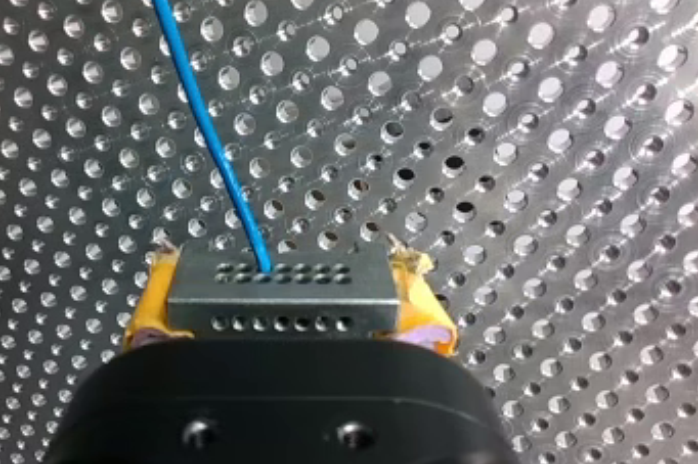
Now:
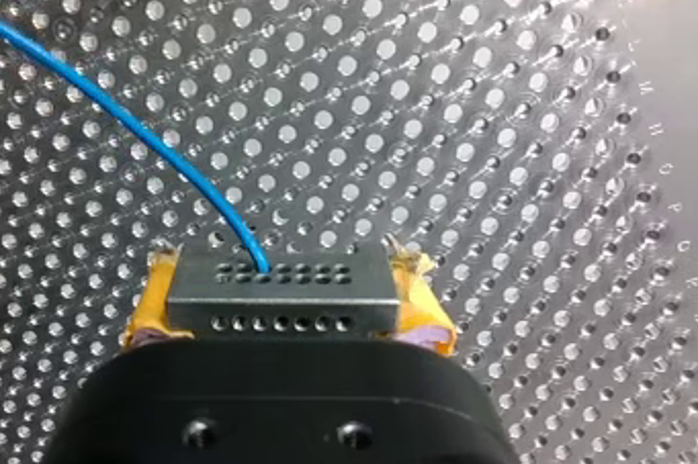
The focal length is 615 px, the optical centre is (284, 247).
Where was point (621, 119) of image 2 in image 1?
out of view
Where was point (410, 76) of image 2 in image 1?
out of view
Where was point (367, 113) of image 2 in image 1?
out of view
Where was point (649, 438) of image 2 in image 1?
out of view
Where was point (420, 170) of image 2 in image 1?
out of view
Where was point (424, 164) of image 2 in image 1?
out of view
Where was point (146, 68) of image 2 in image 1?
out of view
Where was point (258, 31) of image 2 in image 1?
out of view
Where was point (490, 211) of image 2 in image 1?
out of view
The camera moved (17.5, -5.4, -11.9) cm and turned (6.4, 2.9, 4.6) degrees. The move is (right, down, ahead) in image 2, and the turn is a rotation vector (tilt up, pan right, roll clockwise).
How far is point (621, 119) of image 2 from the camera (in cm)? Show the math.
Same point in image 1: out of view, so can't triangulate
Depth: about 30.7 cm
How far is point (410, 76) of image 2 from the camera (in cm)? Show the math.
Same point in image 1: out of view, so can't triangulate
Depth: about 31.7 cm
